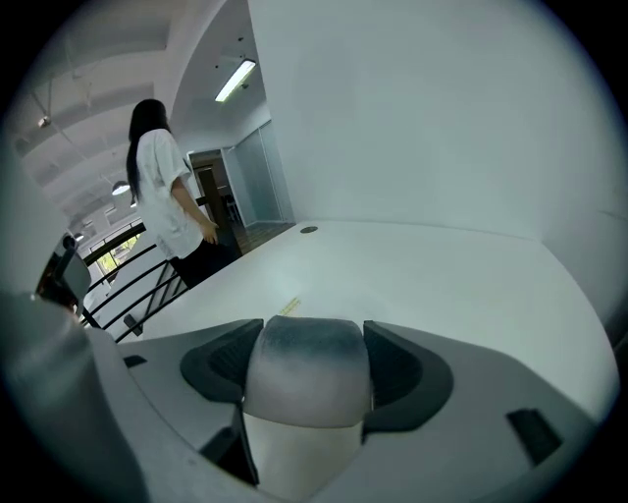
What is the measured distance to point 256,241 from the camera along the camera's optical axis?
325.3 cm

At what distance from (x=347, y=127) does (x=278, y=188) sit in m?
3.601

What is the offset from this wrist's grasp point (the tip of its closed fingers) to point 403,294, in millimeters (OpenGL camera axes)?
(145, -14, -91)

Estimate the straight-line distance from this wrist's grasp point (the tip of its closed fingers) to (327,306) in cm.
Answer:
11.0

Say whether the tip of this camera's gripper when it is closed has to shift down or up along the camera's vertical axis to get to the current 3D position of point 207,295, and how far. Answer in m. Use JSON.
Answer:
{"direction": "down", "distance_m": 0.048}

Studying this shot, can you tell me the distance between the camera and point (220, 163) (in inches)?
142.43

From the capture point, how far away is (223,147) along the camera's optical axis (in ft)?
11.063

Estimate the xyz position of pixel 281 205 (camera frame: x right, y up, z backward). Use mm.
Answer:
(-833, 1181, -3874)

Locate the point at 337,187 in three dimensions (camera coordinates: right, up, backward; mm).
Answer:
(86, 214, -482)

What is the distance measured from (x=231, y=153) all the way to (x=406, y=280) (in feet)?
16.850

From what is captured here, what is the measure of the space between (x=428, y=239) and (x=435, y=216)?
9.3 centimetres

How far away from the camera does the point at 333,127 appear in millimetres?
383

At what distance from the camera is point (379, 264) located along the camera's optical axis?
272mm

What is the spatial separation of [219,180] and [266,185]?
5.093 ft

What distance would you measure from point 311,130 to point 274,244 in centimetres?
40.7

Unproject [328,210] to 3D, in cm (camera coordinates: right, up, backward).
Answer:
(6.2, 14.7, -55.1)

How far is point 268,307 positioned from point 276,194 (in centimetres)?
394.9

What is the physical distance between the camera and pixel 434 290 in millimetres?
187

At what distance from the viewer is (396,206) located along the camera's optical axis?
0.397m

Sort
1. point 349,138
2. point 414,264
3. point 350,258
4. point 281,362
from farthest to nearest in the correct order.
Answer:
1. point 349,138
2. point 350,258
3. point 414,264
4. point 281,362

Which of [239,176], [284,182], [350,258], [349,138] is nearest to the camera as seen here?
[350,258]

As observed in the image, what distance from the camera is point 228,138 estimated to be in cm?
332.0

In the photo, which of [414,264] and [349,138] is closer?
[414,264]

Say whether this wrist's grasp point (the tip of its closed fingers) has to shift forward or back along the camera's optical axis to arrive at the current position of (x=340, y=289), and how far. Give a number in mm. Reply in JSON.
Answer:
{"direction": "forward", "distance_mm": 130}

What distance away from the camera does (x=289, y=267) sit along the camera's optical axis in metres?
0.323

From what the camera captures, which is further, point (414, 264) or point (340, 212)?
point (340, 212)

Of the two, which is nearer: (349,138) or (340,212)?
(349,138)
